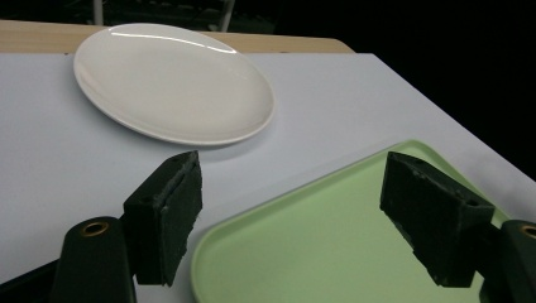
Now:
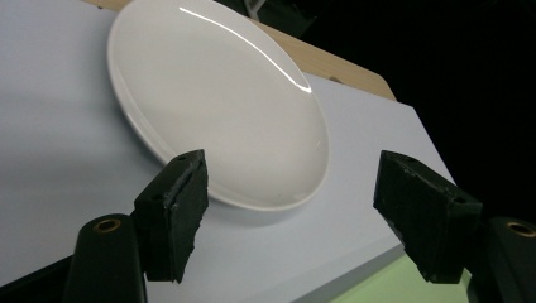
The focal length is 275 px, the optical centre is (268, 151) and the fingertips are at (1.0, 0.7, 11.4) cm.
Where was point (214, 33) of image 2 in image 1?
[162, 45]
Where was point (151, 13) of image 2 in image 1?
[104, 44]
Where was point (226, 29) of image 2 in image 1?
[170, 40]
